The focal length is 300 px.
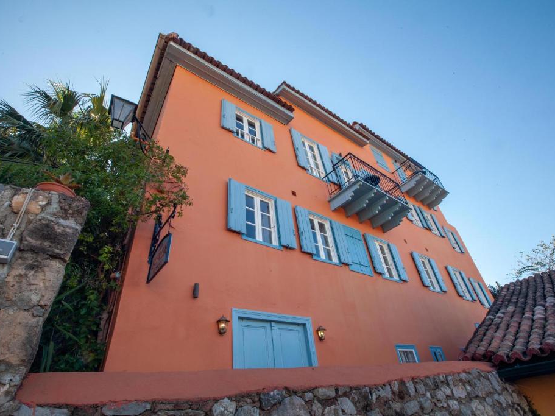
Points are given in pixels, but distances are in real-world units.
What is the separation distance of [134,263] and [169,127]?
316 centimetres

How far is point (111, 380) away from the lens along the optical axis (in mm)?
2406

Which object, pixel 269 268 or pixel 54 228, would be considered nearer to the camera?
pixel 54 228

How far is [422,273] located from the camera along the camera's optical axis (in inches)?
367

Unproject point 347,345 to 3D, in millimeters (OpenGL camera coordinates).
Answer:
(1320, -2581, -5638)

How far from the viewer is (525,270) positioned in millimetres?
23780

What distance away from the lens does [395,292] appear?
774 centimetres

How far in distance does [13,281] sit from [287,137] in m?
7.66

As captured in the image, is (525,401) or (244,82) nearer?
(525,401)

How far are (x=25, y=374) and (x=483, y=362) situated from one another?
6.90 metres

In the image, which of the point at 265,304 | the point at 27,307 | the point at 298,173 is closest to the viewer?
the point at 27,307

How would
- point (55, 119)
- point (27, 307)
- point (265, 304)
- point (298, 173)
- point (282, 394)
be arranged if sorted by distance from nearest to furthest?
point (27, 307), point (282, 394), point (265, 304), point (55, 119), point (298, 173)

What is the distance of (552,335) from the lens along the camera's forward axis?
5140 millimetres

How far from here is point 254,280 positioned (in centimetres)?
521

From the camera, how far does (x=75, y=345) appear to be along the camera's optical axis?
3.46m

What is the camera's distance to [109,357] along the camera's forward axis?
3422 millimetres

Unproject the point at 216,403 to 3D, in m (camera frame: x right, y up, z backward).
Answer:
(-0.52, -1.68, -2.57)

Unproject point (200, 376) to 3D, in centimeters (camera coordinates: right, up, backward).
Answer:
(-71, -154, -274)

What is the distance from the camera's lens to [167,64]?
301 inches

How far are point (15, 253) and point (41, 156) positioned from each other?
409cm

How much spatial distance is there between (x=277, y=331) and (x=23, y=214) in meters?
3.79

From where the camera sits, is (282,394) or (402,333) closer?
(282,394)

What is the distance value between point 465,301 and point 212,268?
10.1 m
